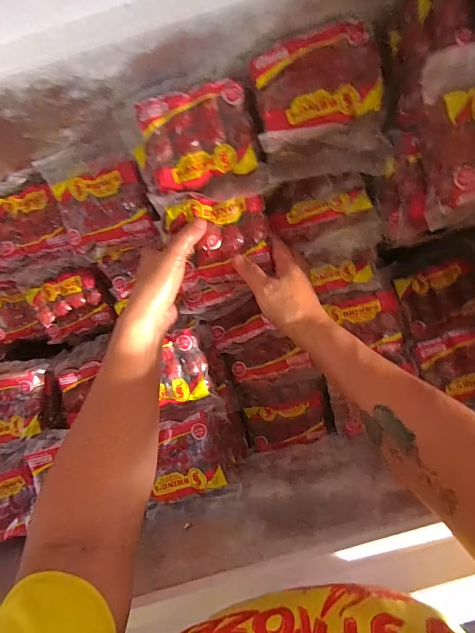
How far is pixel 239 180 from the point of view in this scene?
1.332ft

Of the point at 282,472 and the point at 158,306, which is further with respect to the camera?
the point at 282,472

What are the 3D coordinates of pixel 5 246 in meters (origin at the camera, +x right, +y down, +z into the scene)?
(-0.348, -0.104, 0.529)

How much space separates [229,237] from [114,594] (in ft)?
1.114

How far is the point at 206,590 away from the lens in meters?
0.342

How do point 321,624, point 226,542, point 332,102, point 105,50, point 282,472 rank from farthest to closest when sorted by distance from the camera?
point 282,472 → point 226,542 → point 332,102 → point 105,50 → point 321,624

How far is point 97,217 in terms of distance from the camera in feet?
1.615

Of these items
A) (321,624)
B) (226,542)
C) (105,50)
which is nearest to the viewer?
(321,624)

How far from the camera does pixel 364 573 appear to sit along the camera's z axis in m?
0.327

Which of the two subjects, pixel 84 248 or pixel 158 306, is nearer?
pixel 158 306

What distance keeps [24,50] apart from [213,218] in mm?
219

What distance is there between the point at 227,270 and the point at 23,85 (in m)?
0.263

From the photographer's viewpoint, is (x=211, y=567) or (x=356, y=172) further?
(x=356, y=172)

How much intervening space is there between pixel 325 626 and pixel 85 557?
0.180 m

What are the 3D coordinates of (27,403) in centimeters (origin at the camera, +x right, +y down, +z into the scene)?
(-32.2, 13.4, 54.1)

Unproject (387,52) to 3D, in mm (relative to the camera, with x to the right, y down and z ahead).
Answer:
(157, -277, 370)

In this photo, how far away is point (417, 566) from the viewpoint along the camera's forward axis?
0.310m

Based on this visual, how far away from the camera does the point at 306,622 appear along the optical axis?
22.4 cm

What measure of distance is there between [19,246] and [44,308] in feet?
0.331

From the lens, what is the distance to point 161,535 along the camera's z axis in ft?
1.469

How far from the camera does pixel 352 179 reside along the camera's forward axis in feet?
1.409

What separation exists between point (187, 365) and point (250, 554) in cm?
23.1

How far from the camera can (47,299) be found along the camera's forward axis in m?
0.557
